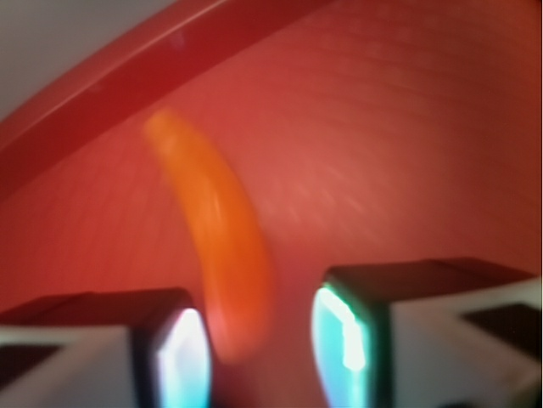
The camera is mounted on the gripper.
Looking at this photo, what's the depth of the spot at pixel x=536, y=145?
Approximately 3 inches.
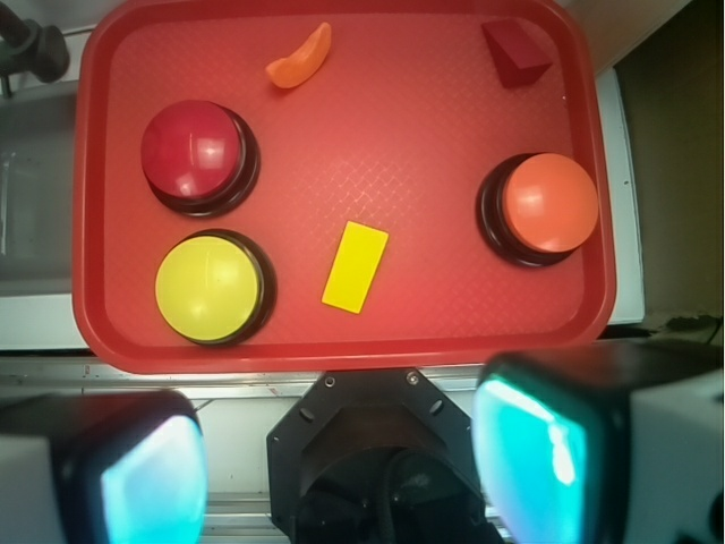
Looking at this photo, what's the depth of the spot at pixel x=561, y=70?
Approximately 12 inches.
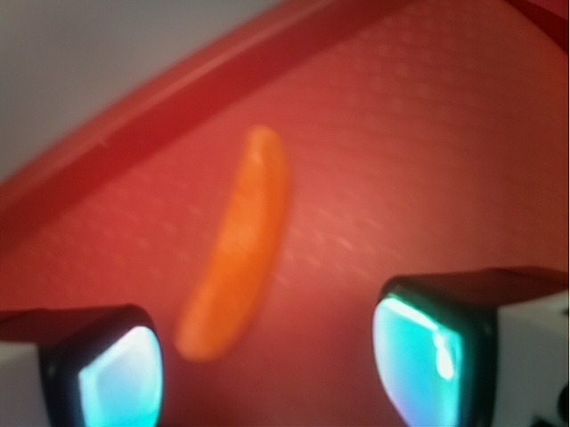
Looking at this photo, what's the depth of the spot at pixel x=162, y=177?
Approximately 4 inches.
